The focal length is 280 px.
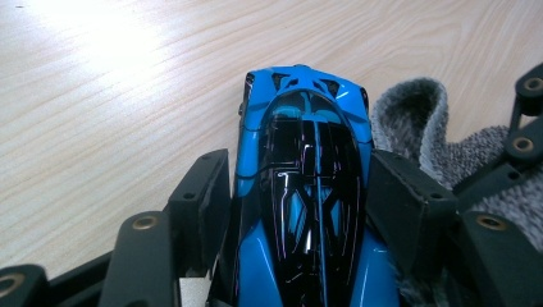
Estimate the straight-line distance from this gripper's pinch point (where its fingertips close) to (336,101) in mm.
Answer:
52

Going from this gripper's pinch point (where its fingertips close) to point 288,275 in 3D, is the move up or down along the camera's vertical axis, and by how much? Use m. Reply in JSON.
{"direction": "down", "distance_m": 0.032}

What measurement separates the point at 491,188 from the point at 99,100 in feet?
0.622

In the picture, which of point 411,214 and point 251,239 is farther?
point 251,239

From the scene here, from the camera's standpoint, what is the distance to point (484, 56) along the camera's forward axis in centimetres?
23.3

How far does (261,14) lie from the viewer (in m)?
0.228

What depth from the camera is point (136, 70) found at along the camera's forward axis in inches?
6.80

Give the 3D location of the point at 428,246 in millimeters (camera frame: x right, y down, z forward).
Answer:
(37, 22, 66)

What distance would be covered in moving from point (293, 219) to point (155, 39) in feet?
0.547

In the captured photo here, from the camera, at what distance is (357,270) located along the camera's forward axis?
0.305 ft

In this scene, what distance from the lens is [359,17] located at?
246mm

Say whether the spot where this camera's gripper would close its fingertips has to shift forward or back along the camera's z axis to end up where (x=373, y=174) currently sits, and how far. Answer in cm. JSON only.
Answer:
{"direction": "back", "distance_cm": 2.5}

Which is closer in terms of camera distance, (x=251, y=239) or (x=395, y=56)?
(x=251, y=239)

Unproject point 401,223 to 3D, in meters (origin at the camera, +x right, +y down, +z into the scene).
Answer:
(0.034, 0.018, 0.073)

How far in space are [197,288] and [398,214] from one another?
3.07 inches

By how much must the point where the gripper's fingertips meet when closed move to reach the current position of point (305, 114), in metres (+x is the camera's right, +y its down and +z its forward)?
(0.006, -0.025, 0.011)

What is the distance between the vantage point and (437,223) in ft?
0.210

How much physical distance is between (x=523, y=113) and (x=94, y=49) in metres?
0.231

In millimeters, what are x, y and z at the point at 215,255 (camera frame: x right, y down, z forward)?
(-16, 29, 78)

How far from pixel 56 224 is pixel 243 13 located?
19.4 cm

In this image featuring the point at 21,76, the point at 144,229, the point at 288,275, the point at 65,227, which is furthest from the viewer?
the point at 21,76

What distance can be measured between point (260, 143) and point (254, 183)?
0.065 feet

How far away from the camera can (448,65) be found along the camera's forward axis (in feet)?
0.719

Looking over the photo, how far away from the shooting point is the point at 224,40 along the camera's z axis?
20.2 cm

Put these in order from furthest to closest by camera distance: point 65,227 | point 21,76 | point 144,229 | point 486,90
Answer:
point 486,90
point 21,76
point 65,227
point 144,229

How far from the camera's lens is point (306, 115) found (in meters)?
0.122

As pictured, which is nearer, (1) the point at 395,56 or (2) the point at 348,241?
(2) the point at 348,241
